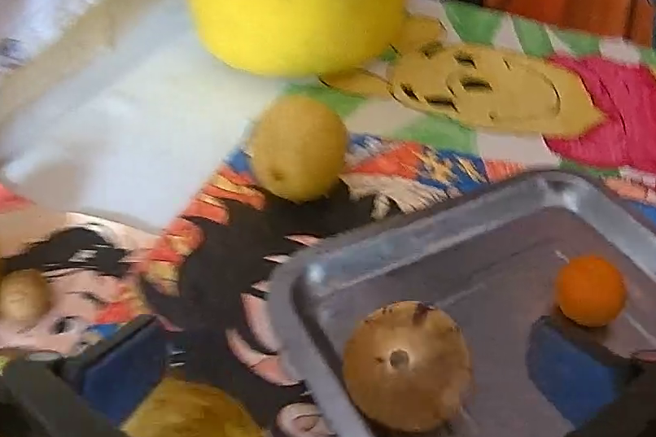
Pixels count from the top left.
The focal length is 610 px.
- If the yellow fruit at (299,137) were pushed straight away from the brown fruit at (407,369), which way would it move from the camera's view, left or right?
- Left.
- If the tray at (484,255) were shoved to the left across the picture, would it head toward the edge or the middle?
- The middle.
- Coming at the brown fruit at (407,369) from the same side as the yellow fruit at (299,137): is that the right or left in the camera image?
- Left.
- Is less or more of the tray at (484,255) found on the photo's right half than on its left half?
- More.
